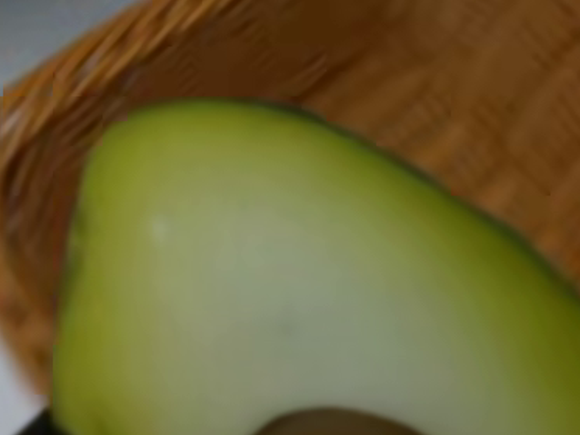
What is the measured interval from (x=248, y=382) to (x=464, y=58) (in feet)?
0.821

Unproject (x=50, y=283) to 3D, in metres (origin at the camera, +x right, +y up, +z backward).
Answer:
(-0.058, -0.016, -0.236)

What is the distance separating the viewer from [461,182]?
0.321m

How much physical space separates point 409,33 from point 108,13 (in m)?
0.105

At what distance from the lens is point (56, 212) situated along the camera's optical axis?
25.4cm

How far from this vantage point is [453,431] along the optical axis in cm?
8.3

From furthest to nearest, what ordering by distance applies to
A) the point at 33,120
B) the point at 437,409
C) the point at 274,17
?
1. the point at 274,17
2. the point at 33,120
3. the point at 437,409

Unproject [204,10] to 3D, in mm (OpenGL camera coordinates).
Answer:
(-23, 57, -257)

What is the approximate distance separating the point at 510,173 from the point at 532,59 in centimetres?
4.3

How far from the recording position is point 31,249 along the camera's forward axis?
23.9 cm

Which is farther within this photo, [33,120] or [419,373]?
[33,120]

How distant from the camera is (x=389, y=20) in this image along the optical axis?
322mm

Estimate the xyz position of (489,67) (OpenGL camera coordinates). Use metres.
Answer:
(0.068, 0.051, -0.313)

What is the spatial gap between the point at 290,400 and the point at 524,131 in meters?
0.247

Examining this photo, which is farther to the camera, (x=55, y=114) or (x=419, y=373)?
(x=55, y=114)

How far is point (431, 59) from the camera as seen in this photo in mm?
326

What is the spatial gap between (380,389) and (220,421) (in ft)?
0.049

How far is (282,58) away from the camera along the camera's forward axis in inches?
11.83

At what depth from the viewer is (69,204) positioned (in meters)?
0.259

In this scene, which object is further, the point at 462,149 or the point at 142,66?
the point at 462,149

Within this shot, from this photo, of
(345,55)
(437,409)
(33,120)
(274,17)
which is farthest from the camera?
(345,55)

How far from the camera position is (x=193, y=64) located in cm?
27.1
